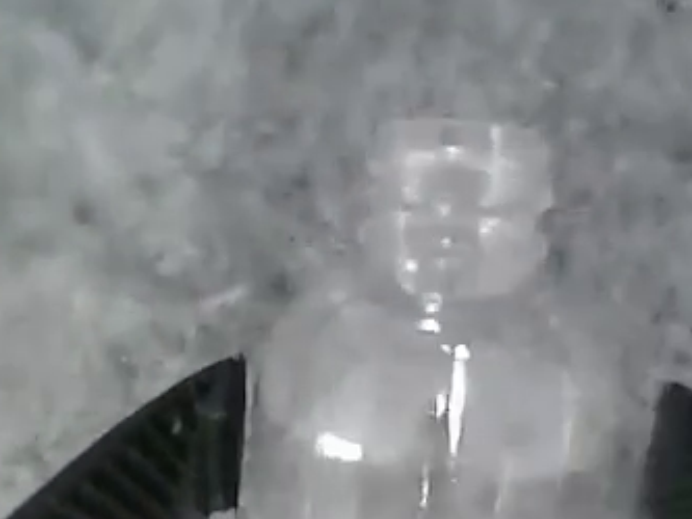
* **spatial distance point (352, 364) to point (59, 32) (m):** 0.06
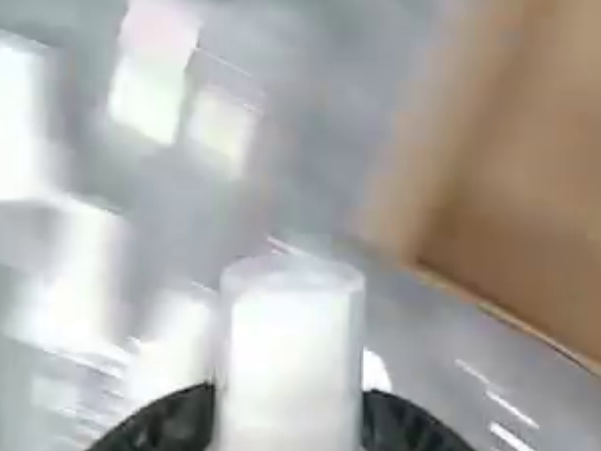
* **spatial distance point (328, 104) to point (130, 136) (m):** 0.06
